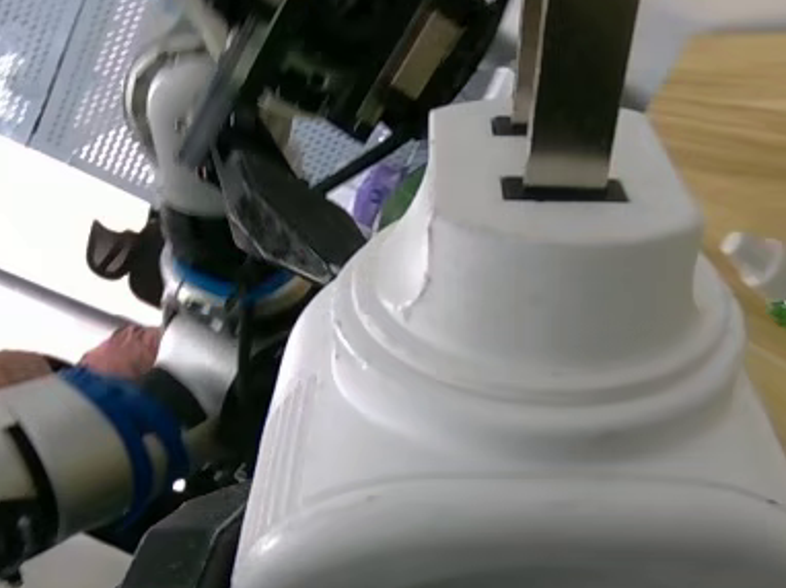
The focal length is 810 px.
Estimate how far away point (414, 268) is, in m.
0.069
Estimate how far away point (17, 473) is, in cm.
30.1
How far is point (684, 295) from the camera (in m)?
0.066
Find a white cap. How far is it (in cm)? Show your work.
Position in the image: (772, 268)
Edge pixels: (749, 287), (775, 240)
Apparent span = sqrt((775 - 749)^2 + (287 - 240)^2) = 54 px
Actual span: about 2.7 cm
Distance = focal length * actual span / apparent span = 810 * 2.7 / 54 = 40.5 cm
